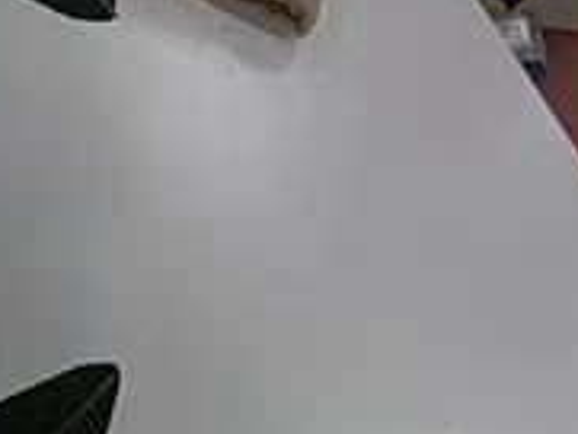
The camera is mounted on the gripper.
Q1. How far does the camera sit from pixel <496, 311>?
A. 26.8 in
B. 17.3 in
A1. B

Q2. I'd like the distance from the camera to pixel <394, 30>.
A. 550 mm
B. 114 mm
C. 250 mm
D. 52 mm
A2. A

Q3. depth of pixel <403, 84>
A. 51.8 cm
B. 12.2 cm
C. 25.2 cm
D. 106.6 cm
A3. A

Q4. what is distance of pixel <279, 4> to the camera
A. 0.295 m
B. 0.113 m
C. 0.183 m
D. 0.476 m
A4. D

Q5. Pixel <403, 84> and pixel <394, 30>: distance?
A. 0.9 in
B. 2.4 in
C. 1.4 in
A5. B

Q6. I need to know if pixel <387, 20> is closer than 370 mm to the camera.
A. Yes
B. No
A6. B

